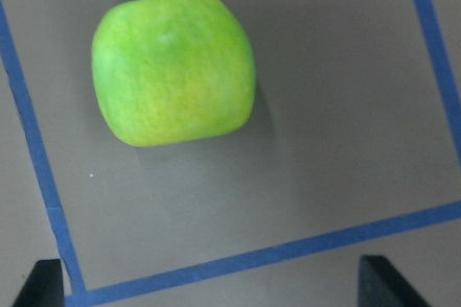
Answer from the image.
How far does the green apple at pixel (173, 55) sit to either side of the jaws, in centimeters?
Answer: 1.2 centimeters left.
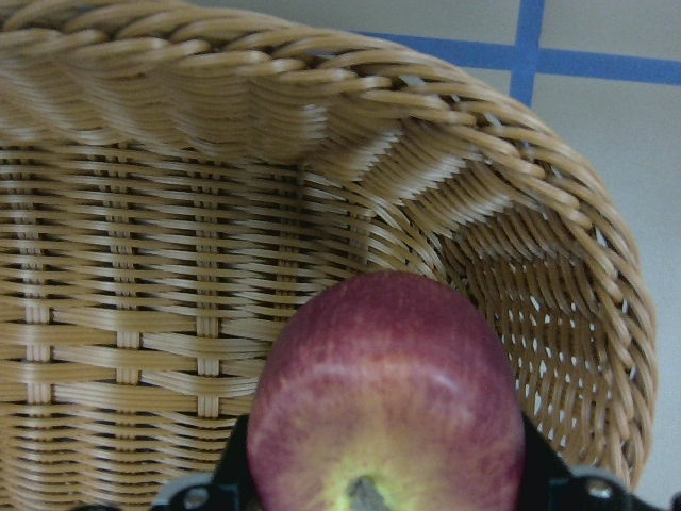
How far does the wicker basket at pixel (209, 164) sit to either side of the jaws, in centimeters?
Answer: 6.4 centimeters left.
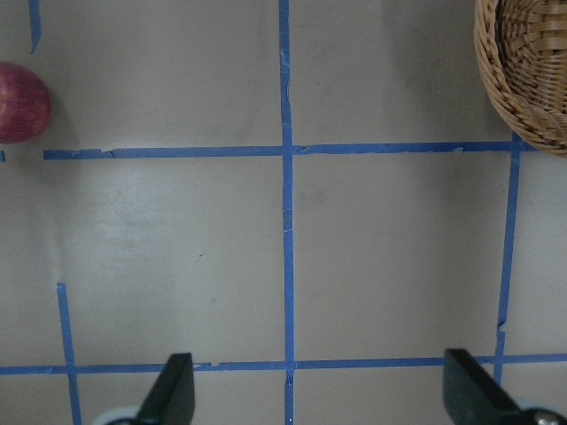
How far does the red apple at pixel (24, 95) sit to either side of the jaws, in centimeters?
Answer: 24.4 centimeters left.
